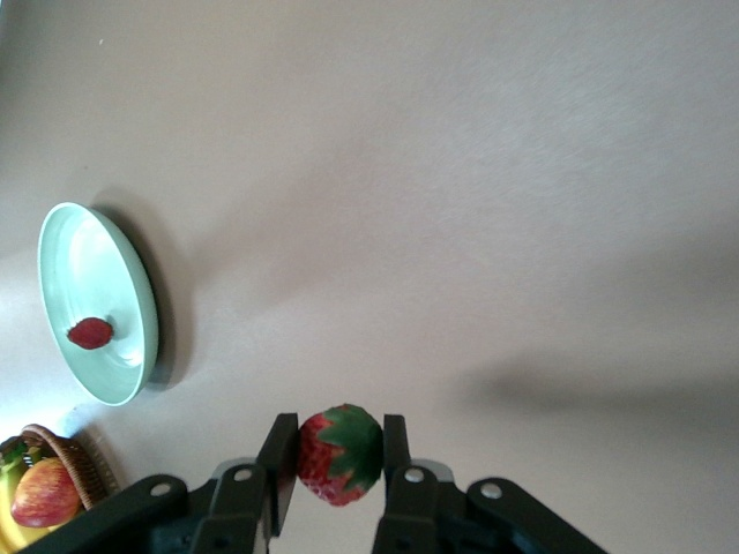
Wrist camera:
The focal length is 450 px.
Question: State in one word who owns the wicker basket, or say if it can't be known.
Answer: Unknown

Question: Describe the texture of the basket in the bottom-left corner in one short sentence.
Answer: The basket has a brown, woven texture.

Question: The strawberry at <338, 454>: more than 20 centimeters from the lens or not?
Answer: no

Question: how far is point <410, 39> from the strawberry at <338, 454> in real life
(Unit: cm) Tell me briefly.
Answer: The strawberry at <338, 454> and point <410, 39> sit about 19.5 centimeters from each other.

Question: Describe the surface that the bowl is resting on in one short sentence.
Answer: The bowl rests on a plain, pale greyish surface.

